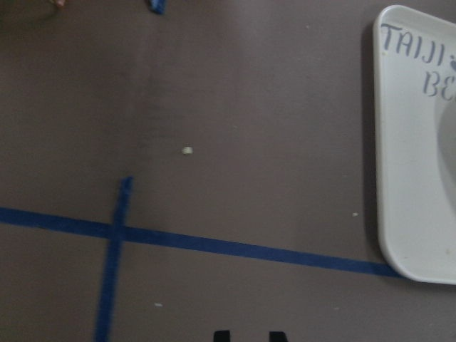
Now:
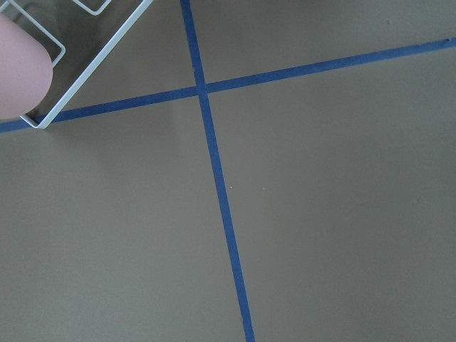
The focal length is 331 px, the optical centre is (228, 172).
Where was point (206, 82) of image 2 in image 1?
out of view
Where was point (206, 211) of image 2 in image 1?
out of view
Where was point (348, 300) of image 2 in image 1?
out of view
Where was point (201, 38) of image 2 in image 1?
out of view
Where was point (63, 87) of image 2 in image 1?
out of view
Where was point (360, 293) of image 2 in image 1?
out of view
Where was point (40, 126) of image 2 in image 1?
out of view
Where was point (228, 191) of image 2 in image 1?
out of view
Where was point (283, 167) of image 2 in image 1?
out of view
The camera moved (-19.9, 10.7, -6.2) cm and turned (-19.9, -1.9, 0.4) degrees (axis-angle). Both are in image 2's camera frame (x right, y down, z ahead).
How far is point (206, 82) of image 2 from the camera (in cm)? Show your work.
Same point in image 1: out of view, so can't triangulate
Estimated depth ≈ 34.9 cm
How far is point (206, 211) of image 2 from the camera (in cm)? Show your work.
Same point in image 1: out of view, so can't triangulate
Estimated depth ≈ 35.8 cm
